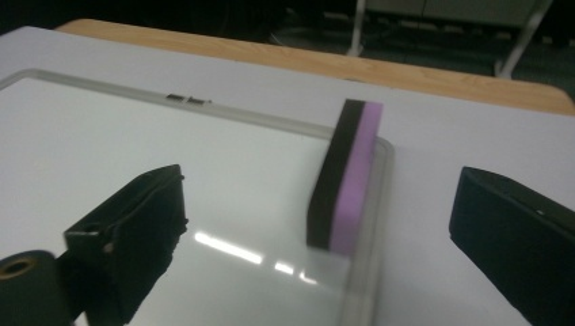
Input: Give the depth of point (472, 295) relative to the camera. Give it in millimetres. Return JSON.
Output: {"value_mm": 178}
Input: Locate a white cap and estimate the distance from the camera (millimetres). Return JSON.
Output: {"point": null, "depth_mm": null}
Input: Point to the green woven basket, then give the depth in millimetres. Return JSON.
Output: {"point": null, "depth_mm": null}
Input: Can you see a whiteboard? Return JSON.
Output: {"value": true}
Input: Find out if point (553, 50) is farther than 1000 mm from the camera
Return JSON.
Output: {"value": true}
